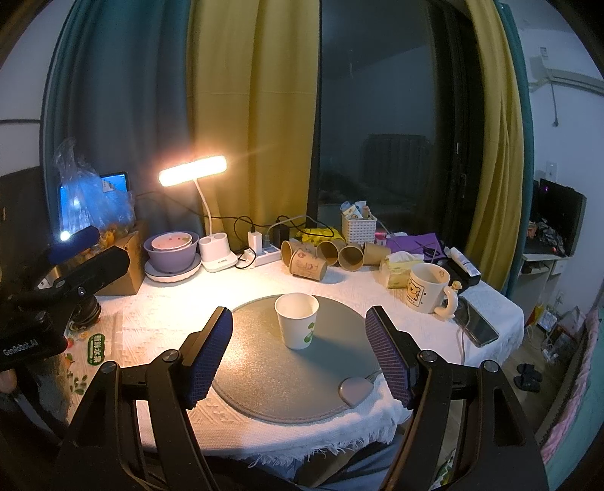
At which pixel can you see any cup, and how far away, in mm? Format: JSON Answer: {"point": [296, 320], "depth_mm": 339}
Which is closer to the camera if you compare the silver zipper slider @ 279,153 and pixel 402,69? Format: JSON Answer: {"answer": null}
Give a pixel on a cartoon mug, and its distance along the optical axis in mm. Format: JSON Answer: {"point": [429, 287], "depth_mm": 428}
